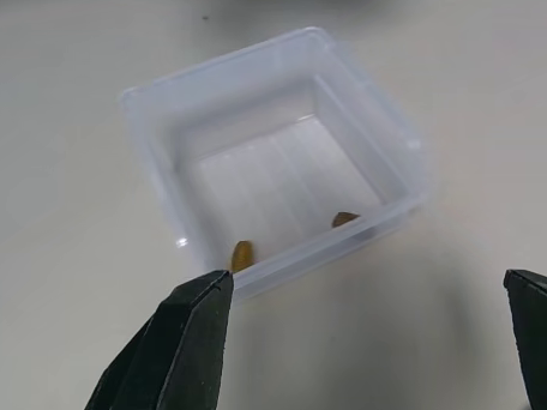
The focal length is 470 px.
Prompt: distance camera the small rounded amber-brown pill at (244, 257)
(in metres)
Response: Roughly 0.211 metres.

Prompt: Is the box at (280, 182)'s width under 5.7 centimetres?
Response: No.

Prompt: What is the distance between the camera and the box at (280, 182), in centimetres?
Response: Roughly 24.0 centimetres.

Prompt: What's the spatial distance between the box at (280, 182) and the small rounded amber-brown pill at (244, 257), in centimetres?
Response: Close to 4.9 centimetres.

